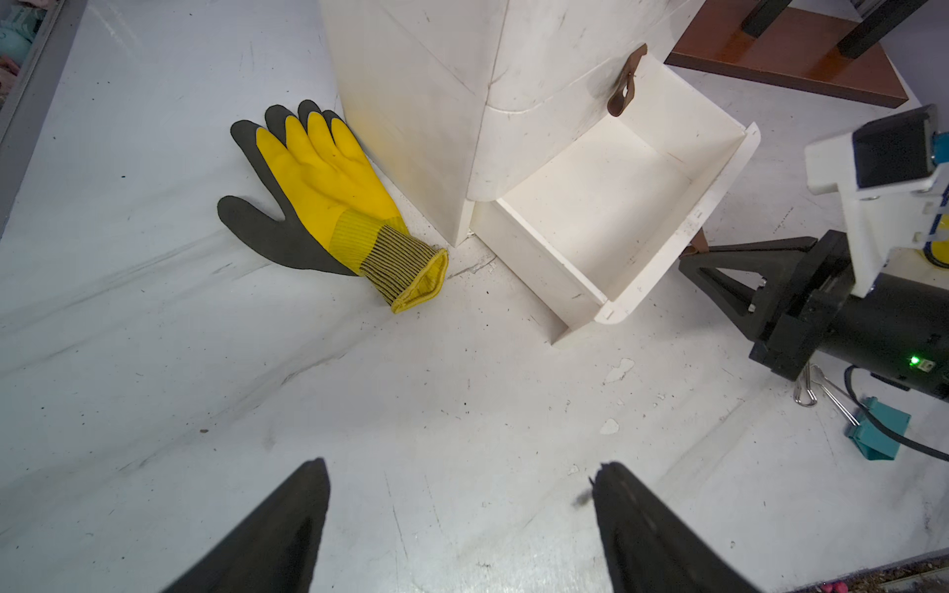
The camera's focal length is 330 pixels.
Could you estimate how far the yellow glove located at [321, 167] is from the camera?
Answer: 11.9in
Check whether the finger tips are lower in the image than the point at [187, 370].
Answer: Yes
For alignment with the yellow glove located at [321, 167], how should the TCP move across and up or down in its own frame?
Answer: Left 5.2in and up 1.8in
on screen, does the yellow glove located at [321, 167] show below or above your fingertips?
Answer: Above
